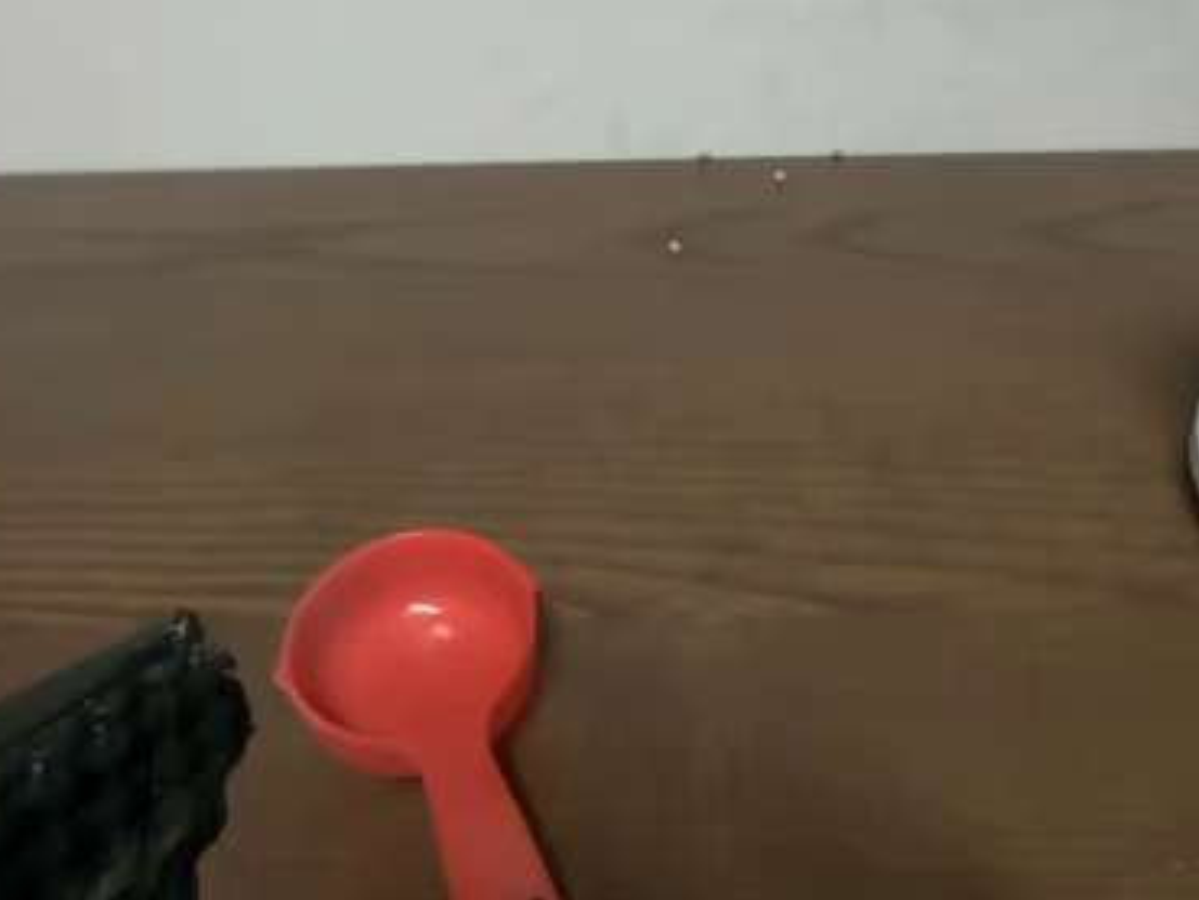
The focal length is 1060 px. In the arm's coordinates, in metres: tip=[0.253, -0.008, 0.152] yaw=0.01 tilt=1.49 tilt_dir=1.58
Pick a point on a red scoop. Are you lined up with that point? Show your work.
Red scoop: pixel (414, 628)
Going straight down, the gripper lands: below the image
Gap right in the image ≈ -0.096 m
Gap up in the image ≈ 0.143 m
Image right, in the arm's axes = (cos(yaw), sin(yaw)) = (cos(0.01), sin(0.01)) = (1.000, 0.010)
Image up, in the arm's axes = (-sin(yaw), cos(yaw)) = (-0.010, 1.000)
Move = gap right × image right + gap up × image up = -0.096 × (1.000, 0.010) + 0.143 × (-0.010, 1.000) = (-0.097, 0.142) m
New position = tip + move = (0.253, -0.008) + (-0.097, 0.142) = (0.156, 0.134) m
Distance to move = √((-0.097)² + 0.142²) = 0.172 m
Lined up (within 0.02 m)? 0.172 ≥ 0.02, so no
